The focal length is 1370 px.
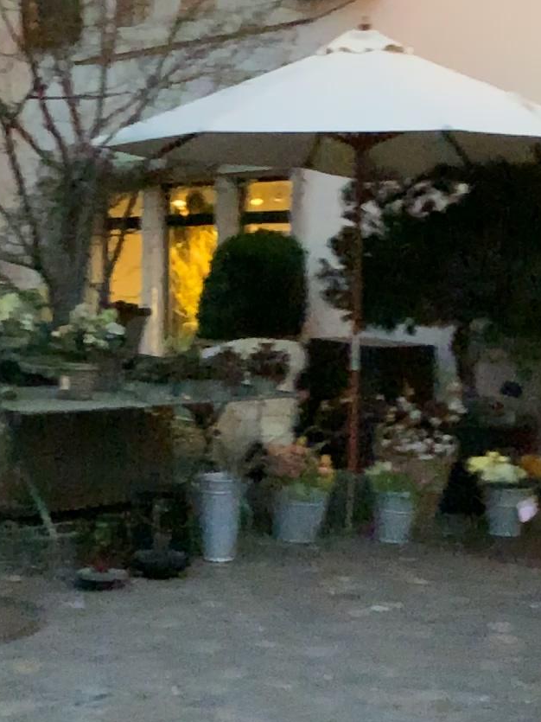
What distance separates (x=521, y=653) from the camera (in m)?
4.80

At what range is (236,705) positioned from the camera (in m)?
4.13

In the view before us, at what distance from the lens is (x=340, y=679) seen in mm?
4407

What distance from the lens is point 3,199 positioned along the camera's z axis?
484 cm
